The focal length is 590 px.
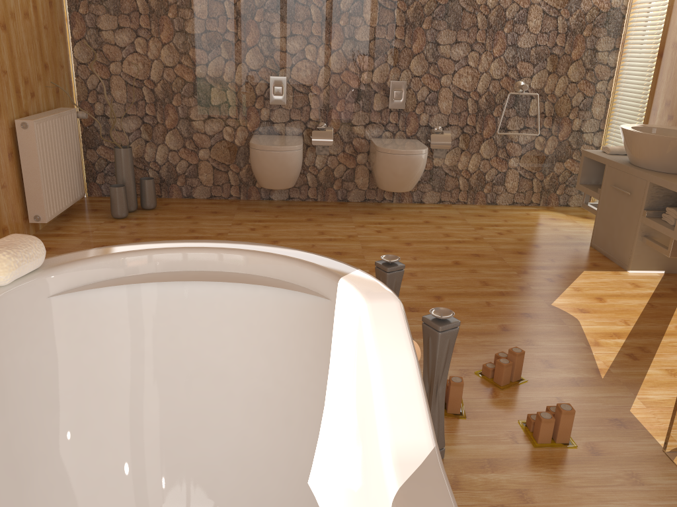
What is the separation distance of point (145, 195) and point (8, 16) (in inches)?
53.3

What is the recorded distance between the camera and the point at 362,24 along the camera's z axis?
164 inches

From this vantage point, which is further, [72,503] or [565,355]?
[565,355]

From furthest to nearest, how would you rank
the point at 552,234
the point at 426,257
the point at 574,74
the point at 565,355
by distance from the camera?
the point at 574,74 > the point at 552,234 > the point at 426,257 > the point at 565,355

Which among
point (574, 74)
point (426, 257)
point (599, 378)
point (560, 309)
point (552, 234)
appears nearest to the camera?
point (599, 378)

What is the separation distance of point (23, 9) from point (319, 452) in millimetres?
3317

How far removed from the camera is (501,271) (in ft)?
10.8

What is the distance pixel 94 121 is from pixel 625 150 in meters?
3.59

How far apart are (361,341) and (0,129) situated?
2892 mm

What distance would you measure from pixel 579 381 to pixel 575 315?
63cm

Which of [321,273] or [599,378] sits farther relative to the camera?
[599,378]

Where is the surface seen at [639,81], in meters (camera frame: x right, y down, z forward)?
(2.14, -1.22, 4.17)

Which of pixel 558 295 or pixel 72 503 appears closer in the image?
pixel 72 503

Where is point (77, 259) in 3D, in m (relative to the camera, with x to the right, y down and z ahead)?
(-0.58, 0.01, 1.30)

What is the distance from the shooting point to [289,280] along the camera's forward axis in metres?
1.36

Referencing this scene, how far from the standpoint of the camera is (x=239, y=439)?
144cm

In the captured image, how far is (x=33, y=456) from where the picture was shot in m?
1.22

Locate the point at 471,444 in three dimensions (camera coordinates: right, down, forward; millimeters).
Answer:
(415, 599, 1836)

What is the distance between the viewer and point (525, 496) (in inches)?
64.2

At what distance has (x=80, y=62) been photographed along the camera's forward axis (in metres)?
4.13

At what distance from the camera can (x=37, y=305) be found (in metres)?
1.21

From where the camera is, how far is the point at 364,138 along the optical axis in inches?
175

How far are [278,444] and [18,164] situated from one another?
9.09ft
